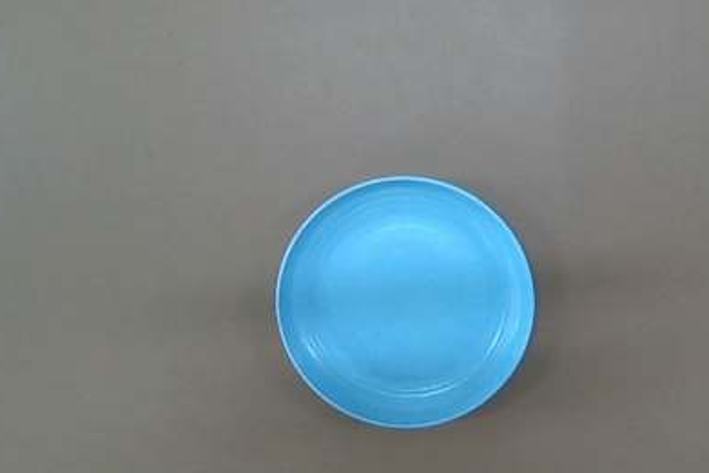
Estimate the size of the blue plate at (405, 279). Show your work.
Physical span ≈ 19.6 cm
Edges: (276, 302), (534, 302)
Span in pixels = 534 − 276 = 258 px
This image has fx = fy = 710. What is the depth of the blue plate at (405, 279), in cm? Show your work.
Distance = focal length × physical span ÷ span in pixels = 710 × 19.6 ÷ 258 = 53.9 cm
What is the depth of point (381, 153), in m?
0.543
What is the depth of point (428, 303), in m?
0.553
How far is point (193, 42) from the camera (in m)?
0.531
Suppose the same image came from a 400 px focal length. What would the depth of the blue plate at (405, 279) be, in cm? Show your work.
Distance = focal length × physical span ÷ span in pixels = 400 × 19.6 ÷ 258 = 30.4 cm
